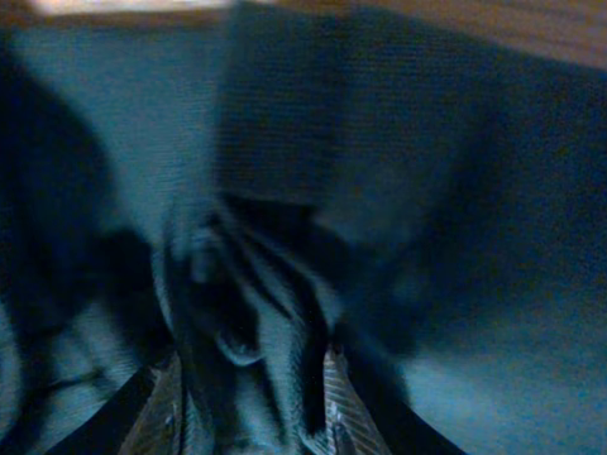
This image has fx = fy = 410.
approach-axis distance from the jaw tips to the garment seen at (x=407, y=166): 3cm
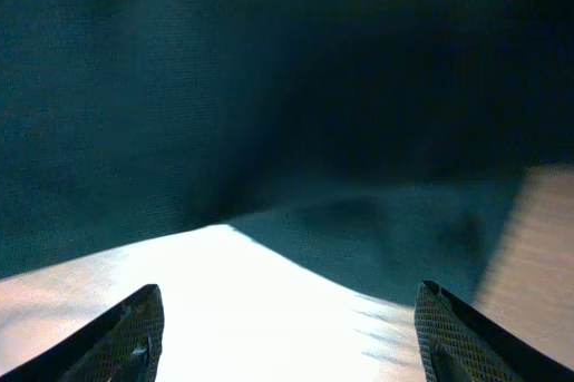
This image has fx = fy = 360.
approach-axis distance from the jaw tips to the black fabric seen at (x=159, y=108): 7cm
